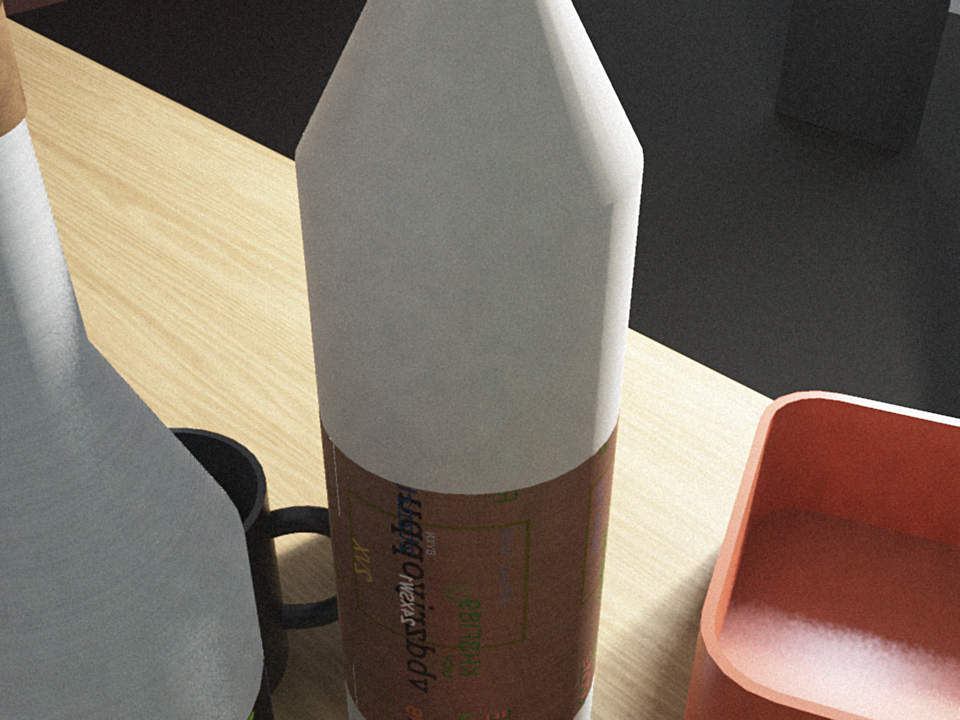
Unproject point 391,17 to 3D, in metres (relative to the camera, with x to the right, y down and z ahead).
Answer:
(-0.020, -0.076, 0.255)

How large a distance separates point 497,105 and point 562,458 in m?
0.10

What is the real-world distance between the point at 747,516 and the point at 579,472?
17.3 centimetres

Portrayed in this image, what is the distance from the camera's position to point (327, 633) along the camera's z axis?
461 millimetres

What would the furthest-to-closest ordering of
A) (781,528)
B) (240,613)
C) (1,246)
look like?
(781,528), (240,613), (1,246)

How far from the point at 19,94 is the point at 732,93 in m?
2.80

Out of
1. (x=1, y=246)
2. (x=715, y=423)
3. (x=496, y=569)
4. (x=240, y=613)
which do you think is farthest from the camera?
(x=715, y=423)

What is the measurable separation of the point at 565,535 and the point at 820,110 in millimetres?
2508

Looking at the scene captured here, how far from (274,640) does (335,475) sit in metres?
0.13

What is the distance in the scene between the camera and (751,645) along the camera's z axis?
0.45m

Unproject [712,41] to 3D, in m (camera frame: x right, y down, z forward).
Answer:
(0.634, -0.868, 3.112)

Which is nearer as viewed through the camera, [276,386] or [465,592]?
[465,592]

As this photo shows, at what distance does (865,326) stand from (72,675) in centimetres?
191.9

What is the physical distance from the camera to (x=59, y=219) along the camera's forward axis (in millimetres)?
743

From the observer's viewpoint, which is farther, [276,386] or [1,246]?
[276,386]

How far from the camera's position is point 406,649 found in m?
0.34

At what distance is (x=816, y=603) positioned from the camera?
0.47 metres

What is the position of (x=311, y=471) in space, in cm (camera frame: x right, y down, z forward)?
(-8.0, 5.3, 54.2)

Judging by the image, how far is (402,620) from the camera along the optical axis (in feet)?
1.09

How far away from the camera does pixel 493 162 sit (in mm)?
253

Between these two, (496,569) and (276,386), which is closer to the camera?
(496,569)

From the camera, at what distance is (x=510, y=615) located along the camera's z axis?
0.33 meters

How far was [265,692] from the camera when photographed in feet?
0.86
